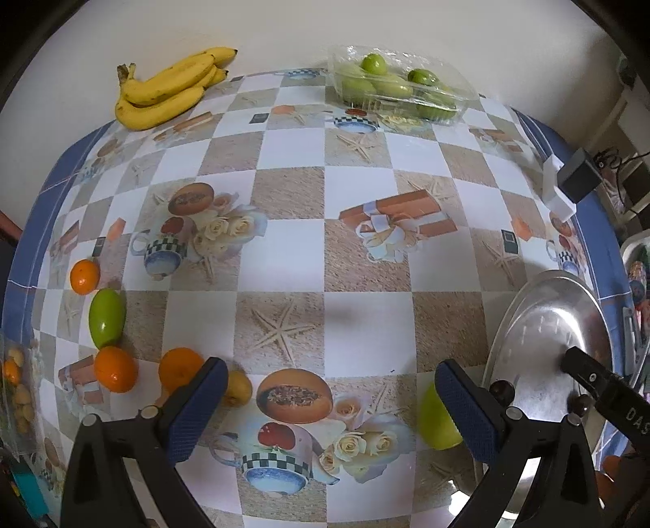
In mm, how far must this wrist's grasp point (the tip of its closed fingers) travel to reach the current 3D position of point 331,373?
44

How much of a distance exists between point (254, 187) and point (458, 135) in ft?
0.852

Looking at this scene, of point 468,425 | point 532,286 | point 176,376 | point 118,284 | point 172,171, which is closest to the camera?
point 468,425

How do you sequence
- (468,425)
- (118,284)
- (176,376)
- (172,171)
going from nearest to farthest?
(468,425)
(176,376)
(118,284)
(172,171)

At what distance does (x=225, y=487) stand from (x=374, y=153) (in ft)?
1.084

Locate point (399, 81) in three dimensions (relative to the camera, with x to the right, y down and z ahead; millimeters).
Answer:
(80, -233, 206)

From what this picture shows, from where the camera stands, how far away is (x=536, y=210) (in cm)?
21.9

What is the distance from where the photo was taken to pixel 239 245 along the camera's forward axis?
193 millimetres

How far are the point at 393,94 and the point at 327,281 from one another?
23.9 centimetres

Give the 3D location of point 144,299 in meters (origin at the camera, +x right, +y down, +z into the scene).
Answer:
(-0.165, 0.012, 0.178)

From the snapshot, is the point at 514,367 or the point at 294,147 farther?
the point at 294,147

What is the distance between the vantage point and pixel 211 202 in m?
0.207

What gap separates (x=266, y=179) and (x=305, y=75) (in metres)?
0.245

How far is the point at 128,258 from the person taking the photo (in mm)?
189

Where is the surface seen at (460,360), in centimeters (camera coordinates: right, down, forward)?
(10.2, 5.8, 16.9)

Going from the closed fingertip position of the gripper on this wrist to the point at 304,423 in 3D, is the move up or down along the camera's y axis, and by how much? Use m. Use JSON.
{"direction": "down", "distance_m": 0.060}

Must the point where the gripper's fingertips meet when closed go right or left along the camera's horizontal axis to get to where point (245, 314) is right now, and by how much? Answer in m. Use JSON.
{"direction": "left", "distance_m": 0.062}

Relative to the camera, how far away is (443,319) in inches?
7.03

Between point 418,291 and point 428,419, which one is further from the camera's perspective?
point 418,291

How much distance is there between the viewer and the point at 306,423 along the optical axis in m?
0.154

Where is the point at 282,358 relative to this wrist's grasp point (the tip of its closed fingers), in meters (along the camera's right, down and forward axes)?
(-0.032, 0.016, 0.038)

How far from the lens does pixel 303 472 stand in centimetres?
14.1

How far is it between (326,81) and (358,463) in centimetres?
45.6

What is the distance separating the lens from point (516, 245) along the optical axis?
0.658 feet

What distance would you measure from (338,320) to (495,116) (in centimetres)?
42.9

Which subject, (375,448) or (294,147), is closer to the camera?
(375,448)

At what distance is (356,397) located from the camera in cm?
16.1
